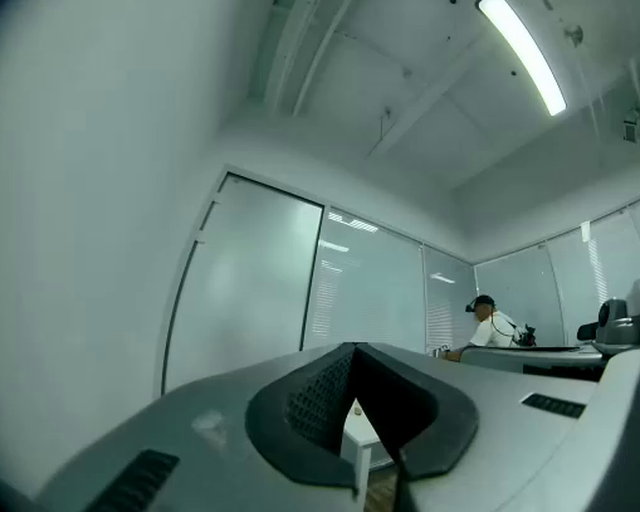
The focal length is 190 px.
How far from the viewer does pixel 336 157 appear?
1.989 meters

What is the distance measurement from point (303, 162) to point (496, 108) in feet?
8.340

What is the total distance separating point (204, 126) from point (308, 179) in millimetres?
1018

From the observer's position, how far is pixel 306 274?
1.524 metres

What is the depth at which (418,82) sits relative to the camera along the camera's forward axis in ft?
4.760

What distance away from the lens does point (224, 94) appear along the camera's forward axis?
127.7 cm

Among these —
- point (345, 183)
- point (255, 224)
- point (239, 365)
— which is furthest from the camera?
point (345, 183)

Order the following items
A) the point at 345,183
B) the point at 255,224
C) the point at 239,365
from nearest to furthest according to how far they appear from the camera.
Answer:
the point at 239,365 < the point at 255,224 < the point at 345,183

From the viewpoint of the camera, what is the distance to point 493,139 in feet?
5.826

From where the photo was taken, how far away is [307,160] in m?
1.831

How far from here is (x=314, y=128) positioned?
2.013m

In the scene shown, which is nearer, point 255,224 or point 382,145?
point 255,224

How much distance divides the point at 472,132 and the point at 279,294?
3128 mm

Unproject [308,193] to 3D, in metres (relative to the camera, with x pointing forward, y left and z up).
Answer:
(1.707, 0.112, 0.578)

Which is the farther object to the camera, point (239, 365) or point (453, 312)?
point (453, 312)

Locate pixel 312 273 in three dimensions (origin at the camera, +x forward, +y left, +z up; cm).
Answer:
(153.1, 6.2, -14.2)

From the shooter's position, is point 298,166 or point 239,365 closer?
point 239,365

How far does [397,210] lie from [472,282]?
168.5 centimetres

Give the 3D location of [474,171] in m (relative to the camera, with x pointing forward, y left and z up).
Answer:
(2.436, -2.609, 1.462)

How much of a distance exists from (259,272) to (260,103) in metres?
1.936

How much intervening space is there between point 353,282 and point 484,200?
2775mm

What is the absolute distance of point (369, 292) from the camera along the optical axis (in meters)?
1.667

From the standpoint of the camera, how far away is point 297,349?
1.336 m
